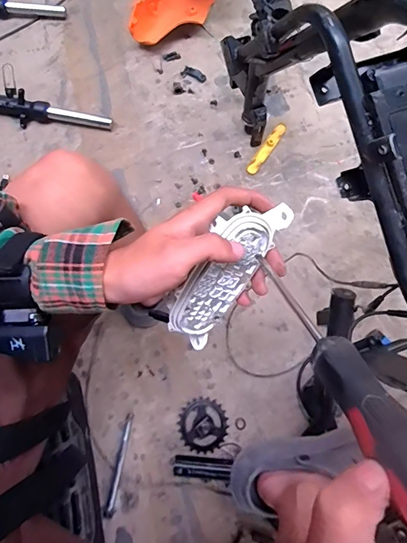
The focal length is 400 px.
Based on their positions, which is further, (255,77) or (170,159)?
(170,159)

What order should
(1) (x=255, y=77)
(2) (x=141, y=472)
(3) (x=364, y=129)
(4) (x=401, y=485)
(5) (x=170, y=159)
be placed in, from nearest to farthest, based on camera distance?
(4) (x=401, y=485)
(3) (x=364, y=129)
(1) (x=255, y=77)
(2) (x=141, y=472)
(5) (x=170, y=159)

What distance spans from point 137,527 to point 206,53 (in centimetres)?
95.9

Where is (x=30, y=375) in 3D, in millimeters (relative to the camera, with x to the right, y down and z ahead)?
(-186, 102, 453)

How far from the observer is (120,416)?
77.9 cm

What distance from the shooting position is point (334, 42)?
12.29 inches

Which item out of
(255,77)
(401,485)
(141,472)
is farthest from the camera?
(141,472)

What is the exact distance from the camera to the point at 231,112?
88.3 cm

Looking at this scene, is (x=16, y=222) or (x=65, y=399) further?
(x=65, y=399)

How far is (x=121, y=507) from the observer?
76.0 centimetres

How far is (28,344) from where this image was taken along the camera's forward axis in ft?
1.125

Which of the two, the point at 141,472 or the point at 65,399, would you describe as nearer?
the point at 65,399

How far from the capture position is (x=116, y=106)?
0.862 meters

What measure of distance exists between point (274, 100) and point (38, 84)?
54.8 centimetres

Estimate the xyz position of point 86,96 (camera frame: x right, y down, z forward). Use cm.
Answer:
(-27.3, -41.3, 85.3)

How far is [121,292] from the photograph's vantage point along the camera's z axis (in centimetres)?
30.9

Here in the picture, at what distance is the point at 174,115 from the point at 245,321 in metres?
0.477

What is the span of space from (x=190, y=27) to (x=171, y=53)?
8.9 centimetres

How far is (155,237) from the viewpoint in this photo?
1.000 feet

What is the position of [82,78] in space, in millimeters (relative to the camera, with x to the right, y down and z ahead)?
(-285, -457, 850)

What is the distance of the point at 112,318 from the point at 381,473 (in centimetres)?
65.4

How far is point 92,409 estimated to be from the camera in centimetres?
77.3

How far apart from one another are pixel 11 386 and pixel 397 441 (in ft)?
1.206
